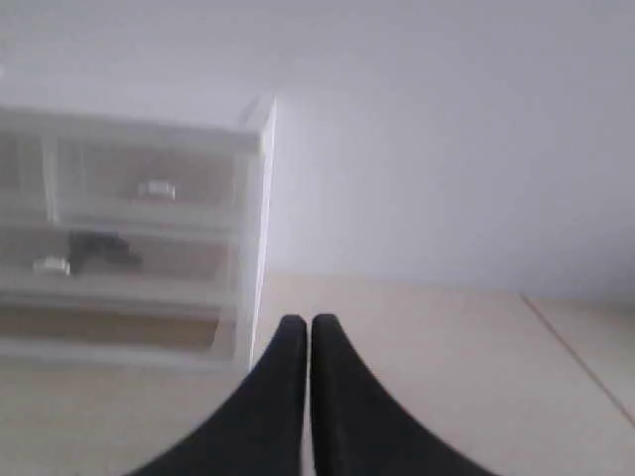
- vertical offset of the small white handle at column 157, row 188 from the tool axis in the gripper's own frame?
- Shift 0.059 m down.
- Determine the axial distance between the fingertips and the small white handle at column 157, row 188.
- 0.327 m ahead.
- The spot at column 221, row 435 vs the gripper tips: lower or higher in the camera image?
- The spot at column 221, row 435 is lower in the camera image.
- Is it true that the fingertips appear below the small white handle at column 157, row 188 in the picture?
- Yes.
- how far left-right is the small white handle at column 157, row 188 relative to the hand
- About 0.140 m left.
